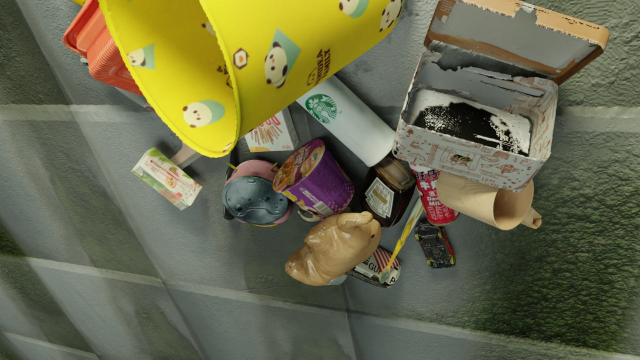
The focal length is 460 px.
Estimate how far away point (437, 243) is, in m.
0.780
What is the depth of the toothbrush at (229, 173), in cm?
85.8
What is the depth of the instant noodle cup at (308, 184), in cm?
75.4
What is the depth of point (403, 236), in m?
0.777
